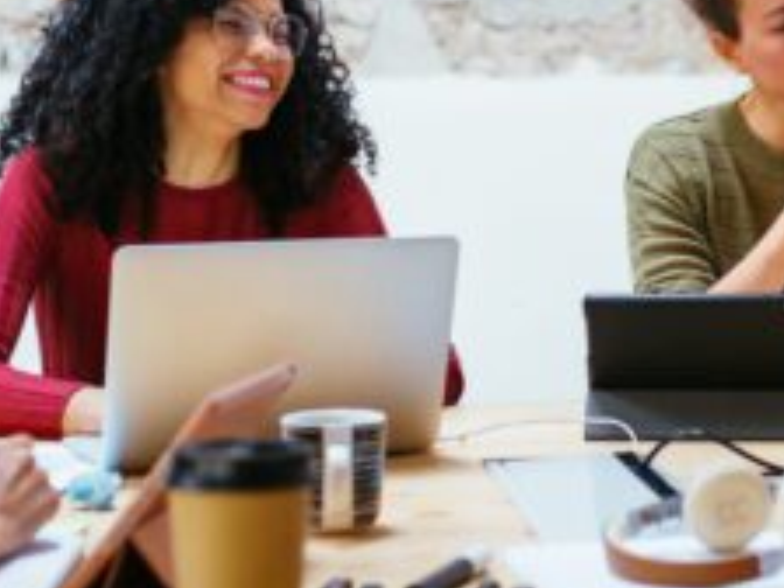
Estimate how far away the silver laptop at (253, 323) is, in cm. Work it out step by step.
Opposite edges: (105, 374), (462, 363)
Physical size ~ 33.1 cm
Size in pixels = sqrt((462 - 105)**2 + (374 - 363)**2) = 357 px
Focal length ~ 1870 px
Depth = focal length * physical size / size in pixels = 1870 * 33.1 / 357 = 173.4 cm
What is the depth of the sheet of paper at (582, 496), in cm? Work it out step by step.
Opposite edges: (511, 506), (655, 493)
Physical size ~ 13.0 cm
Size in pixels = sqrt((655 - 511)**2 + (506 - 493)**2) = 145 px
Depth = focal length * physical size / size in pixels = 1870 * 13.0 / 145 = 167.7 cm
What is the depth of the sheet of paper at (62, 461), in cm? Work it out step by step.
Opposite edges: (35, 457), (98, 457)
Physical size ~ 6.2 cm
Size in pixels = 98 - 35 = 63 px
Depth = focal length * physical size / size in pixels = 1870 * 6.2 / 63 = 184.0 cm
